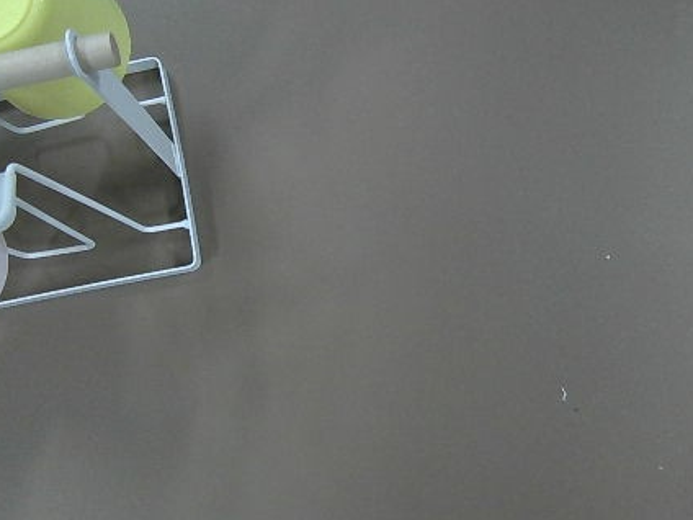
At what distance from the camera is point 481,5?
47.7 cm

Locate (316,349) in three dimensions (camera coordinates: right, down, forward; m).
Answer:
(-0.018, 0.053, 0.451)

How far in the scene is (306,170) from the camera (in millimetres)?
464

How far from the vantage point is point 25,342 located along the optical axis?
45.2 cm

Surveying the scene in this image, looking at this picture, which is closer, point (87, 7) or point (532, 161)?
point (87, 7)

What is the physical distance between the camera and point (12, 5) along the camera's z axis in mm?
309

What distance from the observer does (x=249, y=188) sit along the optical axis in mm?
463

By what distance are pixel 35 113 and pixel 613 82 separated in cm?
33.6

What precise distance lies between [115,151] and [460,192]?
0.695 ft

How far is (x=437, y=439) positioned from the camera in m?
0.444

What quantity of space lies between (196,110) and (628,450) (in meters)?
0.329

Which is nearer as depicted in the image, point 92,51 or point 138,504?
point 92,51

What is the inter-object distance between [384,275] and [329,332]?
0.157 ft

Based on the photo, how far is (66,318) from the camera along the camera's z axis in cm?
45.3

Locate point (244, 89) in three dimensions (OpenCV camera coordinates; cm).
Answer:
(-6.3, -10.6, 47.1)

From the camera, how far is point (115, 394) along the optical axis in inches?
17.62

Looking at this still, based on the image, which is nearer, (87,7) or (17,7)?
(17,7)
